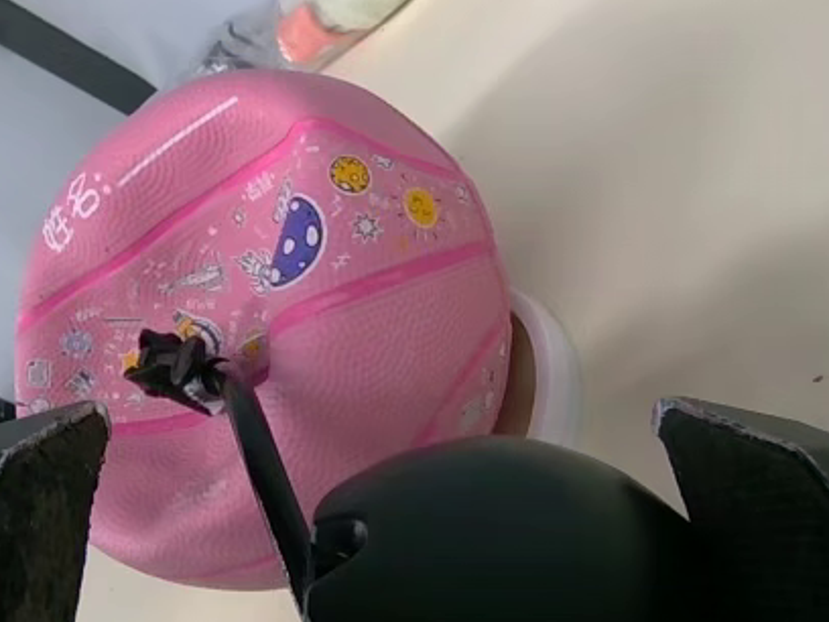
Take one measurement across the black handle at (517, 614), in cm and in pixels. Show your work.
Actual size ~ 3.8 cm
Edges: (303, 608), (703, 620)
Size in the image = sqrt((703 - 303)**2 + (620 - 608)**2) = 400 px
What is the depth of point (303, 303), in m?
0.190
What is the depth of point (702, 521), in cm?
8.8
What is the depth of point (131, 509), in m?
0.234
